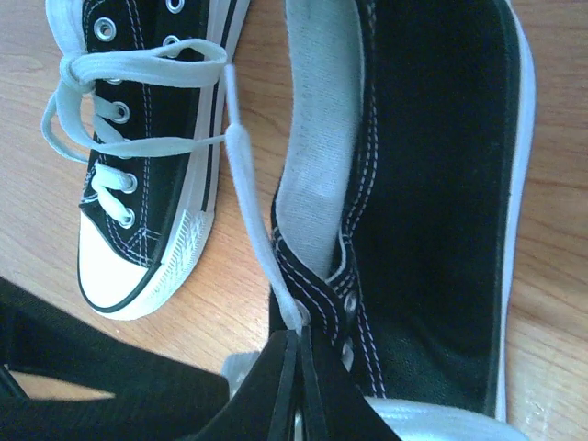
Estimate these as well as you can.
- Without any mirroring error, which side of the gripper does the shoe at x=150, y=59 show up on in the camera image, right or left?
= left
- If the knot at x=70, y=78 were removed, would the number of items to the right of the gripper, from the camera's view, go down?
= no
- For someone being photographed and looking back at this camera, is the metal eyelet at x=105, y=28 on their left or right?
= right
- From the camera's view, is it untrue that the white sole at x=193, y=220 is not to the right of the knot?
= yes
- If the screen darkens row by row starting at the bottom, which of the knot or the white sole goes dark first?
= the white sole
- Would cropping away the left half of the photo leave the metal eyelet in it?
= no
